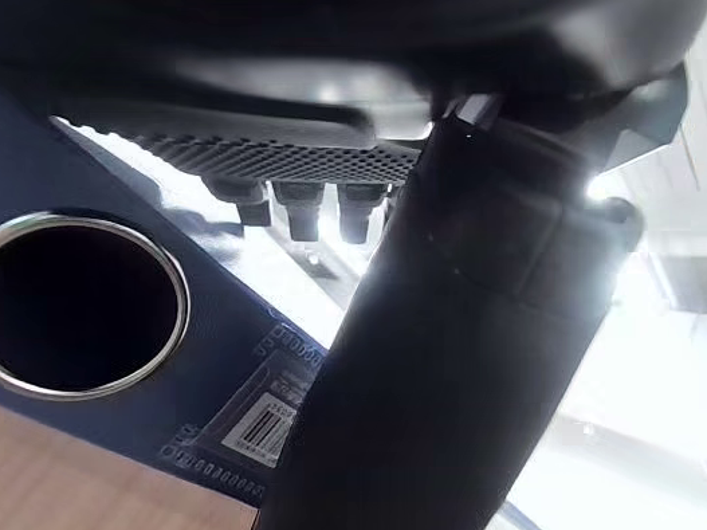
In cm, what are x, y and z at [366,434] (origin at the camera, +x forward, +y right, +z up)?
(5.6, 0.2, -2.4)

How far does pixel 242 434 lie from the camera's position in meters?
0.102

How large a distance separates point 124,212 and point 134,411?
0.145 feet

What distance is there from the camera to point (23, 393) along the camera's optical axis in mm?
83

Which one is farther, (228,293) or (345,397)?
(228,293)

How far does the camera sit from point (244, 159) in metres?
0.081

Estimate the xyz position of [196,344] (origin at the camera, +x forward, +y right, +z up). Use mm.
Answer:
(94, -37, -19)

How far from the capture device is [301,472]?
0.203ft

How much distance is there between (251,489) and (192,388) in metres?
0.035

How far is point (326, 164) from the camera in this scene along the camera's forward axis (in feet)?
0.282

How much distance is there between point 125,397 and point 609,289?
0.096 m

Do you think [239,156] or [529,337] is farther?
[239,156]

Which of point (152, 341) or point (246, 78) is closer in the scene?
point (246, 78)

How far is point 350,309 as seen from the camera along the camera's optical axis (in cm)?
6.0

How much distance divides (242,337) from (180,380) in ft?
0.055

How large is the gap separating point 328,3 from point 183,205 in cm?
6.8

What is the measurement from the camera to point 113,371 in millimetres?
88

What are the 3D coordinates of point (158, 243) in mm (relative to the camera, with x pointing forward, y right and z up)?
(87, -41, 4)

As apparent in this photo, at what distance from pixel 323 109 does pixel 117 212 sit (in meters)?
0.052

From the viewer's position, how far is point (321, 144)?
6.7 centimetres

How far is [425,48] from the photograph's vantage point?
0.152 feet
